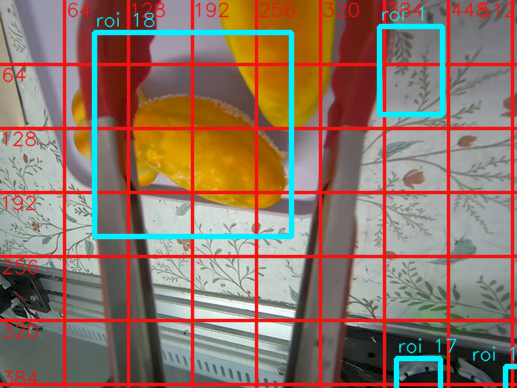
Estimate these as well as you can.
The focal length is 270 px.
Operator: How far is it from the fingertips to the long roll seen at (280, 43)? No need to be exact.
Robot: Around 13 centimetres, I'd say.
